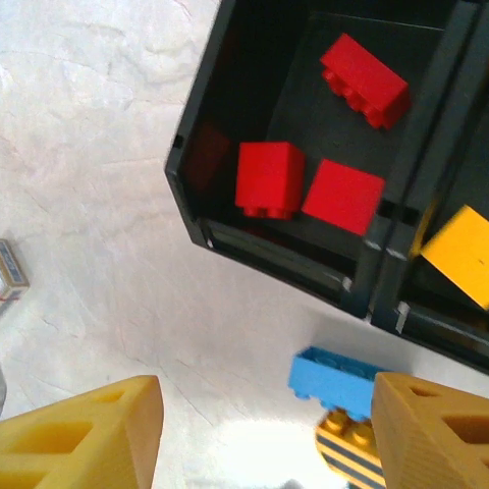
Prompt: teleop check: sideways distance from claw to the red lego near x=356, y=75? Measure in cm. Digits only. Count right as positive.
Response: +5.0

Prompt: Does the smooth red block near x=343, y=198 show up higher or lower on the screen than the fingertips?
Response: Higher.

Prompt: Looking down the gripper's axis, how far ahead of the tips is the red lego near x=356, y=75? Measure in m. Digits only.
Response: 0.167

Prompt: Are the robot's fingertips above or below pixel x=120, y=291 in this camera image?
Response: Below.

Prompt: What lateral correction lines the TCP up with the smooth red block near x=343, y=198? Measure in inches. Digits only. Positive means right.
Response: +1.7

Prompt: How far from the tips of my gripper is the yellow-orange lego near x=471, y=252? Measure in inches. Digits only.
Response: 5.6

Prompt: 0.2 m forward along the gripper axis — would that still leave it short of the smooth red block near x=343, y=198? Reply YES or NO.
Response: NO.

